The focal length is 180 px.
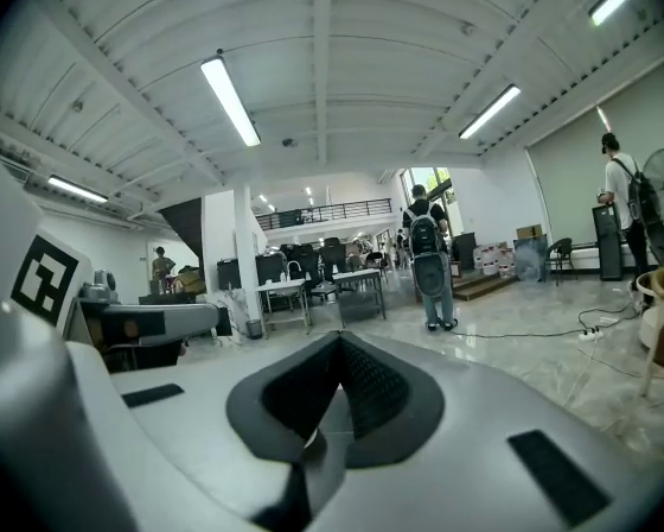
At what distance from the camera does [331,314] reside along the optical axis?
3187mm

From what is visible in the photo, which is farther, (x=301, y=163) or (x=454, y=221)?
(x=454, y=221)

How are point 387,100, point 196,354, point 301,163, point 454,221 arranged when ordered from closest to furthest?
1. point 387,100
2. point 196,354
3. point 301,163
4. point 454,221

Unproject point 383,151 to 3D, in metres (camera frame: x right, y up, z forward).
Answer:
(1.005, 2.233, 3.022)

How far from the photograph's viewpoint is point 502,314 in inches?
71.81

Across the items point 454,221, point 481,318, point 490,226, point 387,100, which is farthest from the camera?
point 454,221

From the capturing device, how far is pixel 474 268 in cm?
377.2

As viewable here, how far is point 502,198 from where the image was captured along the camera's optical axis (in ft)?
9.97

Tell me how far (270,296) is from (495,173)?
569.7 cm

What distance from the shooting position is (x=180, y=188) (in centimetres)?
294.4

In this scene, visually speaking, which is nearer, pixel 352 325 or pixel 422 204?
pixel 422 204

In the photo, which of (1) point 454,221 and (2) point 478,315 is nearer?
(2) point 478,315

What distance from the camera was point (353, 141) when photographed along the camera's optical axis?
2650 millimetres

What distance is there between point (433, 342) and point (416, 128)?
315.9cm

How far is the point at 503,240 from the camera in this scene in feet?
10.88

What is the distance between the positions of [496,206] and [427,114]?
9.830 feet

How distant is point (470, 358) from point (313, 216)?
18.424 feet

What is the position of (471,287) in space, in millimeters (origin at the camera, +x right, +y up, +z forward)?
(2686, -480, 2950)

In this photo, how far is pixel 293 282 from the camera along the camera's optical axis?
119.40 inches

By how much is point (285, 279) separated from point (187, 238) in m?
3.40

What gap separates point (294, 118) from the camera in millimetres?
1949

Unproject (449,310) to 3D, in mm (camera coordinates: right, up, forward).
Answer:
(1411, -563, 1914)

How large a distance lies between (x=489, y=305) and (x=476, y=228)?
113.49 inches
